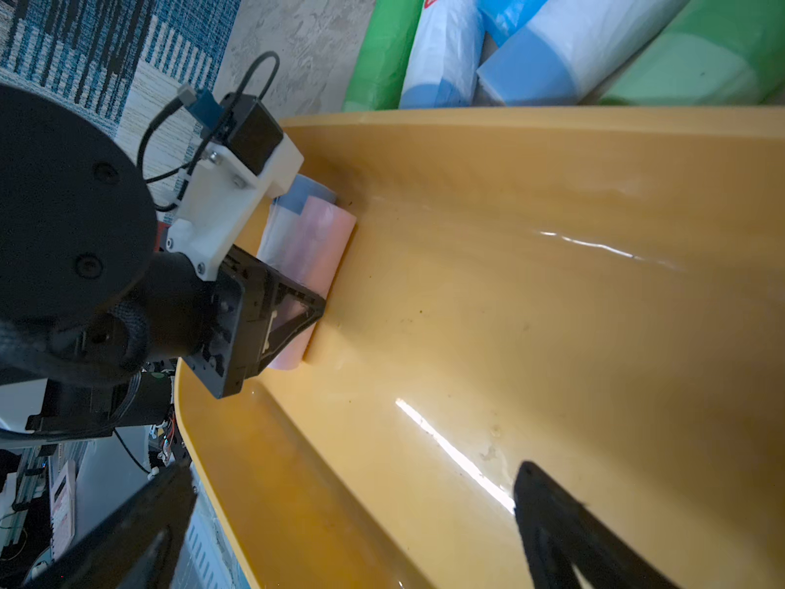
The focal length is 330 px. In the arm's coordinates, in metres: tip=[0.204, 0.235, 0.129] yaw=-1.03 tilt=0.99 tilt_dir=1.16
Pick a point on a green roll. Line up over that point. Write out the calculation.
Green roll: pixel (729, 50)
Where the gripper would land: (496, 442)
Gap right in the image ≈ 0.110 m
Gap up in the image ≈ 0.132 m
Image right, in the arm's axes = (cos(yaw), sin(yaw)) = (cos(-1.03), sin(-1.03)) = (0.515, -0.857)
Image up, in the arm's axes = (-sin(yaw), cos(yaw)) = (0.857, 0.515)
Move = gap right * image right + gap up * image up = 0.110 * (0.515, -0.857) + 0.132 * (0.857, 0.515) = (0.170, -0.026) m
Goal = tip + move = (0.204, 0.235) + (0.170, -0.026) = (0.374, 0.209) m
Distance to move = sqrt(0.170^2 + (-0.026)^2) = 0.172 m
Lined up already (within 0.02 m)? 0.172 >= 0.02, so no
